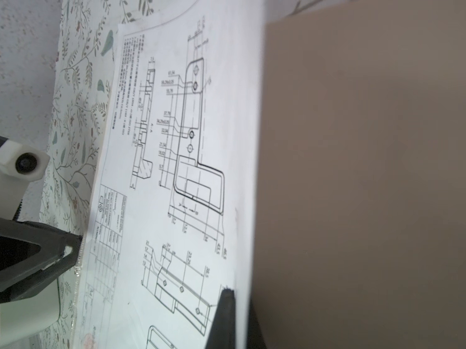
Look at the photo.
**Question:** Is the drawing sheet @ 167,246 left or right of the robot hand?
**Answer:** Left

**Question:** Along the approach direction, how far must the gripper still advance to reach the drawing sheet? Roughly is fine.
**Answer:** 4 centimetres

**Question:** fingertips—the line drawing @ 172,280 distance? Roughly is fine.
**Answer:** 5 centimetres

